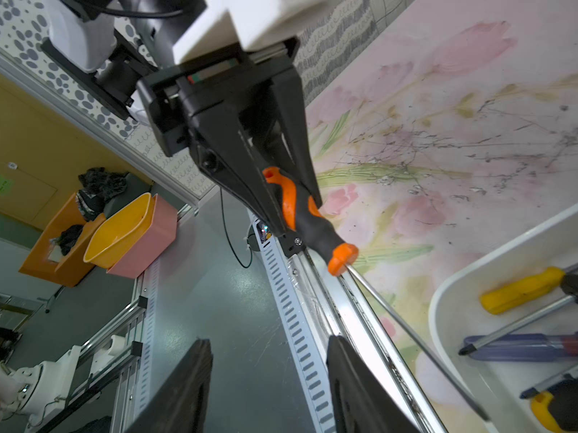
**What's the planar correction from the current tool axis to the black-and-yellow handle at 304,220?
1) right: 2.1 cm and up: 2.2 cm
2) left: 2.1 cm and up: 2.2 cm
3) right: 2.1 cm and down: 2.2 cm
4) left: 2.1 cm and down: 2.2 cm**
1)

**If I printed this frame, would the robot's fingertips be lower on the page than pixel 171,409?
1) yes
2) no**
2)

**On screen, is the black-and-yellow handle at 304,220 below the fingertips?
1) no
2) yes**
1)

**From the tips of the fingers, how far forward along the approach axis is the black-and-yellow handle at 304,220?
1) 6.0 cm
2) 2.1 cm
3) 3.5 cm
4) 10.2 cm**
1)

